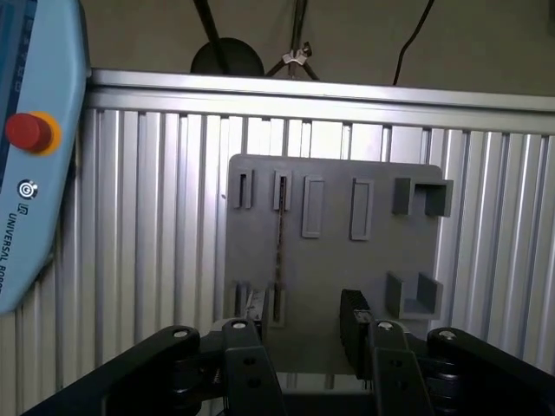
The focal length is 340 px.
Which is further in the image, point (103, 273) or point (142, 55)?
point (142, 55)

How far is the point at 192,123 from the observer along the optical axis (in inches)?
12.95

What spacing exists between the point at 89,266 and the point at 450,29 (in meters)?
1.216

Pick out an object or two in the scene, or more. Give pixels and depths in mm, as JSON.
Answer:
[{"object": "grey tray", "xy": [334, 260], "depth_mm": 335}, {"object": "slatted aluminium table", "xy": [129, 216], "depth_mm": 335}, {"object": "teach pendant", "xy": [35, 147], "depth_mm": 276}]

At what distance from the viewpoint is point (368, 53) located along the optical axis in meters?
1.071

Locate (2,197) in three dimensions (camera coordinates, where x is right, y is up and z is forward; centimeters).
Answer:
(-23.9, 1.3, 29.3)

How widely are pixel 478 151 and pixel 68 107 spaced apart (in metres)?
0.378

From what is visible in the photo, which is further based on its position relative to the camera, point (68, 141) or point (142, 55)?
point (142, 55)

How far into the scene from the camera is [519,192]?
1.117 feet

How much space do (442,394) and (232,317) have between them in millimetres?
244

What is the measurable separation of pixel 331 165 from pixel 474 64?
104.2 cm

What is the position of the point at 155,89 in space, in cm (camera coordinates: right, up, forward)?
(-11.7, 11.7, 32.7)

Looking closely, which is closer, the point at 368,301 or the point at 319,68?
the point at 368,301

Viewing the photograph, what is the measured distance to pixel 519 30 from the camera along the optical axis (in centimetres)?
107.8

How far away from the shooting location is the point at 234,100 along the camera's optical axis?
1.077 feet

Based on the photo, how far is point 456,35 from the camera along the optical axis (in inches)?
42.31

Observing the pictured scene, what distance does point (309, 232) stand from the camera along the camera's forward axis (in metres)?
0.325

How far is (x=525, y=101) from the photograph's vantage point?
1.090ft
